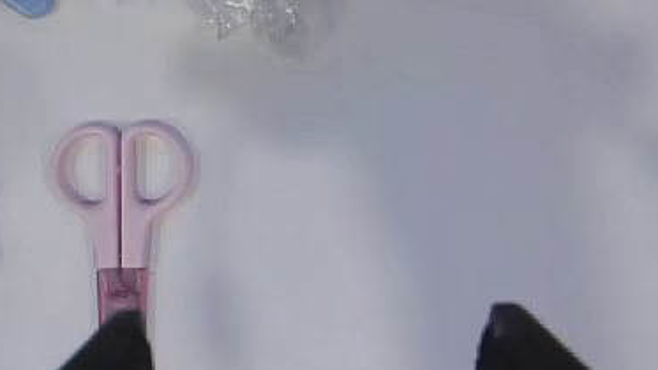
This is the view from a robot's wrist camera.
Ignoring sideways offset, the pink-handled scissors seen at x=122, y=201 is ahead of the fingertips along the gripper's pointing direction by 8 in.
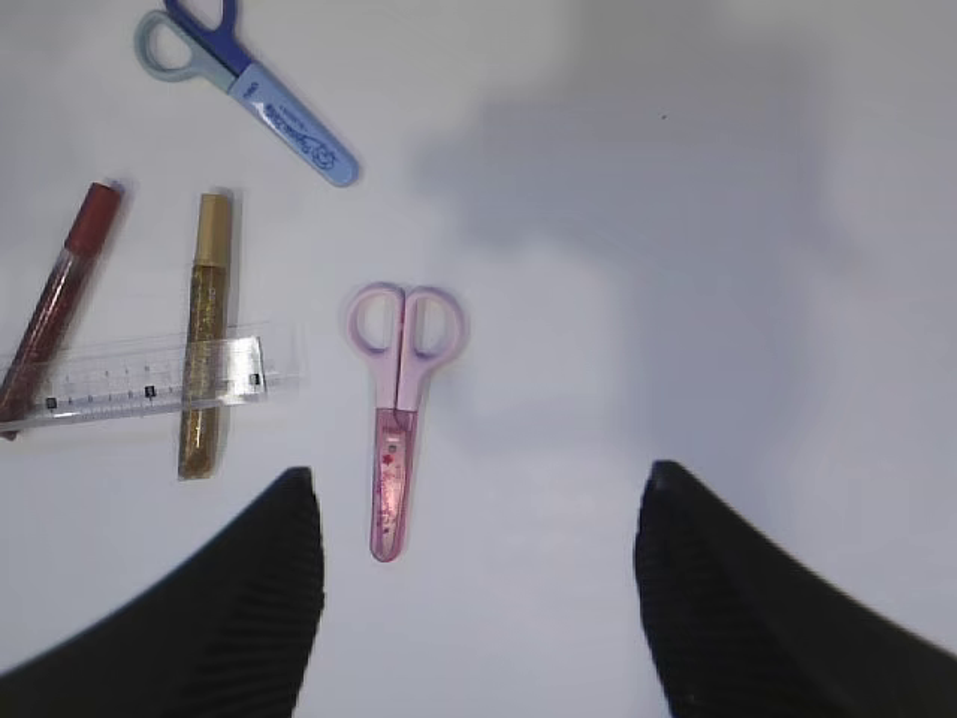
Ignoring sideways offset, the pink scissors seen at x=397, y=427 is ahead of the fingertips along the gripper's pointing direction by 7 in.
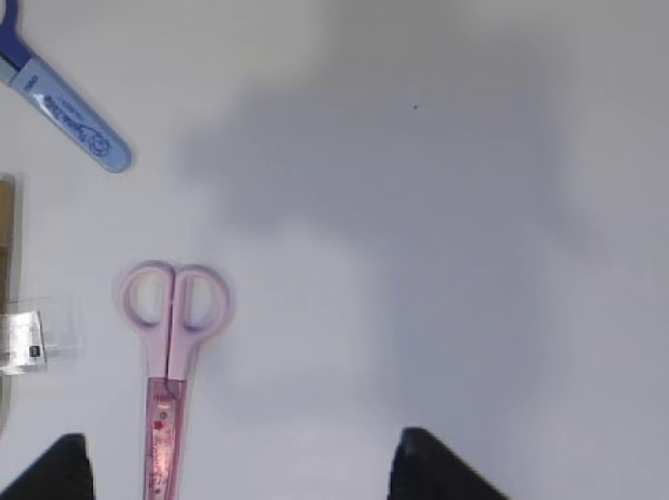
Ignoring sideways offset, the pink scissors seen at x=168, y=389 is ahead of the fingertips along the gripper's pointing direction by 7 in.
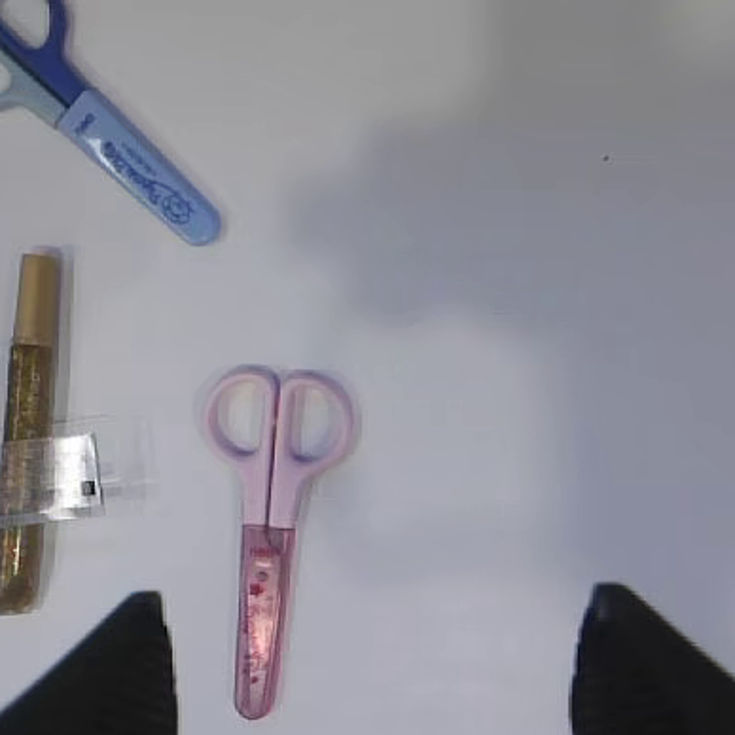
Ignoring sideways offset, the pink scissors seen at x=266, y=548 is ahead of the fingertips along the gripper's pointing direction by 7 in.
